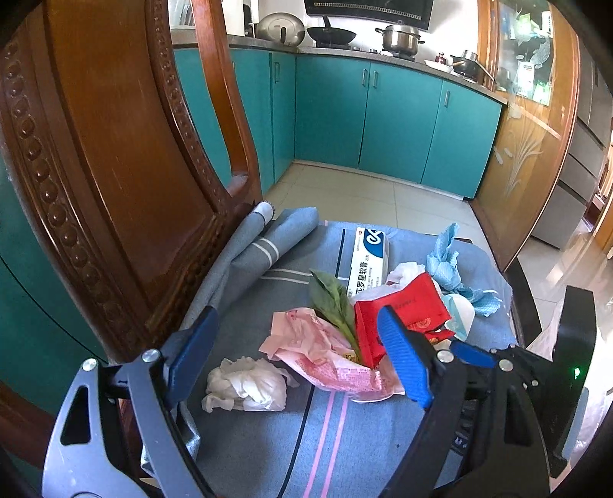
depth of pixel (x=339, y=64) relative to pixel (x=340, y=357), how much more
Answer in inches. Number only.
Answer:
32.5
Pixel (x=391, y=176) is how far from the camera? Answer in inches. Number only.
Answer:
54.2
What's the distance between pixel (x=391, y=176) and pixel (x=482, y=143)? Answer in inches. Number only.
Answer:
26.7
Distance of pixel (x=382, y=143) from the lens? Answer in inches. Number only.
Answer:
49.4
Pixel (x=482, y=143) further away than pixel (x=177, y=206)? Reply YES or NO.
Answer:
YES
Tell me how far it is between pixel (x=382, y=143) and pixel (x=177, y=206). Answer in inches. Number only.
Answer:
53.9
Quick check: how far is pixel (x=340, y=357) from pixel (x=339, y=64)? Answer in inches. Number only.
Answer:
54.8
